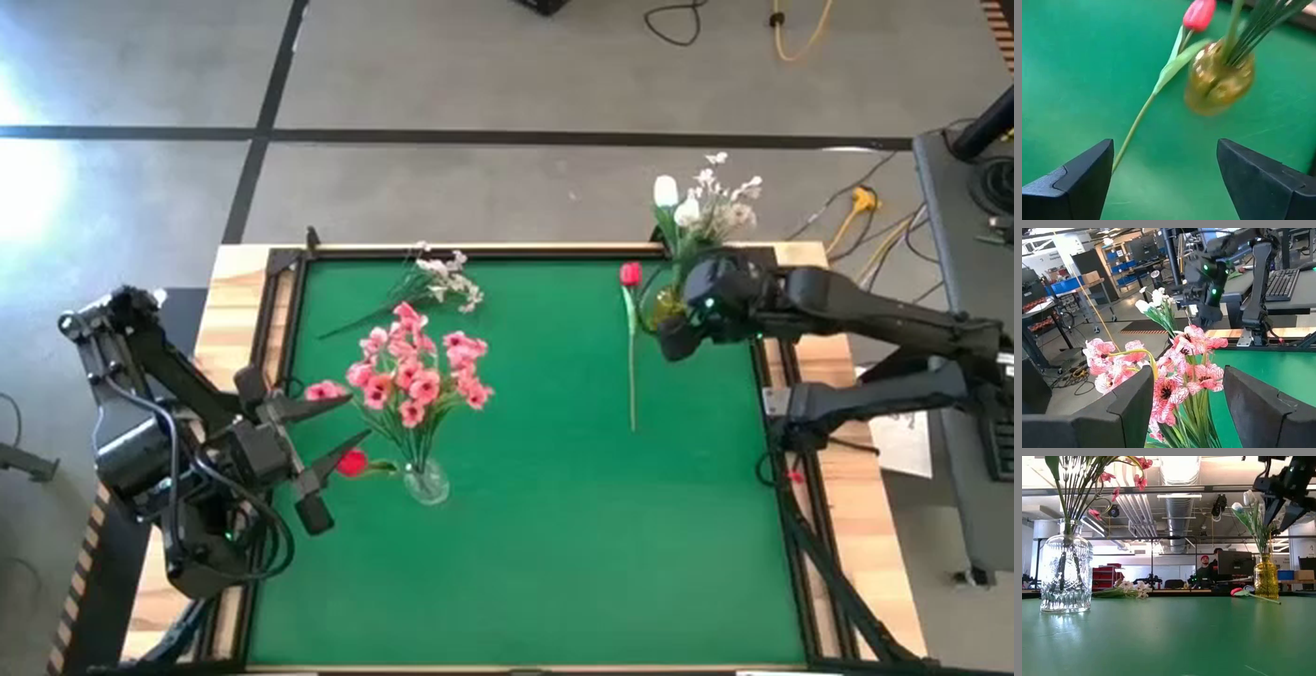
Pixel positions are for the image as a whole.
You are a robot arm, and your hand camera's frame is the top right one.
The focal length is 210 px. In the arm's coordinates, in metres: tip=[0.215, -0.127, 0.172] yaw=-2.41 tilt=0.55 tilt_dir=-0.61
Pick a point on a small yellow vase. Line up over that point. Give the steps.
Small yellow vase: pixel (1218, 77)
Where the gripper would land: (1177, 152)
Error right in the picture ≈ 0.039 m
Error up in the picture ≈ 0.066 m
Picture right, in the arm's axes = (cos(yaw), sin(yaw)) = (cos(-2.41), sin(-2.41)) = (-0.744, -0.668)
Picture up, in the arm's axes = (-sin(yaw), cos(yaw)) = (0.668, -0.744)
Move = error right × picture right + error up × picture up = 0.039 × (-0.744, -0.668) + 0.066 × (0.668, -0.744) = (0.015, -0.075) m
Target = tip + move = (0.215, -0.127) + (0.015, -0.075) = (0.230, -0.202) m
Distance to move = √(0.015² + (-0.075)²) = 0.076 m
Already lined up (within 0.02 m)? 0.076 ≥ 0.02, so no
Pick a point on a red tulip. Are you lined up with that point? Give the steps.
Red tulip: pixel (1198, 13)
Where the gripper would land: (1177, 152)
Error right in the picture ≈ 0.031 m
Error up in the picture ≈ 0.180 m
Picture right, in the arm's axes = (cos(yaw), sin(yaw)) = (cos(-2.41), sin(-2.41)) = (-0.744, -0.668)
Picture up, in the arm's axes = (-sin(yaw), cos(yaw)) = (0.668, -0.744)
Move = error right × picture right + error up × picture up = 0.031 × (-0.744, -0.668) + 0.180 × (0.668, -0.744) = (0.097, -0.155) m
Target = tip + move = (0.215, -0.127) + (0.097, -0.155) = (0.312, -0.282) m
Distance to move = √(0.097² + (-0.155)²) = 0.183 m
Lined up (within 0.02 m)? 0.183 ≥ 0.02, so no
